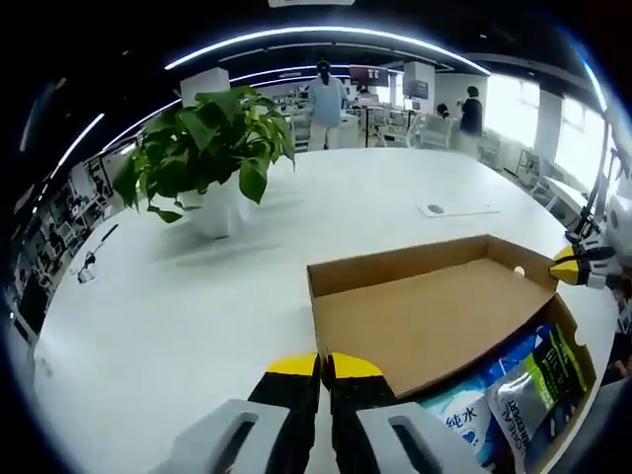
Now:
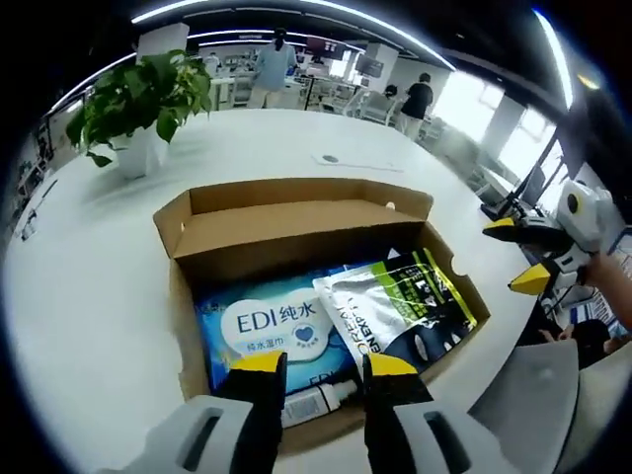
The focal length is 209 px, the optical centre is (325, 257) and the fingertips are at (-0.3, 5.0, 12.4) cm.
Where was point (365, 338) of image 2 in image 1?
[520, 433]
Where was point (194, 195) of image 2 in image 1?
[314, 273]
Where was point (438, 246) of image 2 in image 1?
[566, 318]
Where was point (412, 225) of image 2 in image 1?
[548, 302]
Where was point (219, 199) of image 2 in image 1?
[345, 278]
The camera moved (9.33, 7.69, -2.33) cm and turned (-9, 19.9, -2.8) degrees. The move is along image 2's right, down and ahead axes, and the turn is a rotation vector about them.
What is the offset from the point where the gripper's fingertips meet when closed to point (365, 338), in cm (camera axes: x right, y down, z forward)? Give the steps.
In image 1: (520, 433)
Lens distortion: too large to triangulate
Depth by eye ≈ 15.8 cm
Right of the camera ≈ 3.2 cm
Down from the camera ≈ 6.6 cm
Offset = (right, down, depth) − fingertips = (3.2, 6.6, 15.8) − (-0.3, 5.0, 12.4) = (3.5, 1.6, 3.4) cm
Is that point where the fingertips would close? no
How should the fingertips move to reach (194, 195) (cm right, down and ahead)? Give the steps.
In image 1: (314, 273)
Lens distortion: too large to triangulate
Depth by eye ≈ 24.2 cm
Right of the camera ≈ -18.6 cm
Down from the camera ≈ -8.8 cm
Offset = (right, down, depth) − fingertips = (-18.6, -8.8, 24.2) − (-0.3, 5.0, 12.4) = (-18.3, -13.8, 11.8) cm
Is that point where the fingertips would close? no
